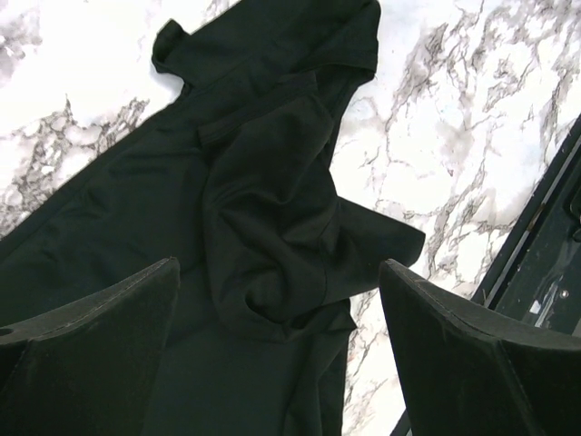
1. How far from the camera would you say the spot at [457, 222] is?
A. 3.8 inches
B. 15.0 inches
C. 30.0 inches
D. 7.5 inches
B
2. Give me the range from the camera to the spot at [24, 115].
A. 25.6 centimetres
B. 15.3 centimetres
A
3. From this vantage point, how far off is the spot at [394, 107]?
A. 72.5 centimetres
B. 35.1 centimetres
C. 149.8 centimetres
B
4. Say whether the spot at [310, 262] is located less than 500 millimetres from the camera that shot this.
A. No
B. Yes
B
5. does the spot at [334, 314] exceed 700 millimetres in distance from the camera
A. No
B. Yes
A
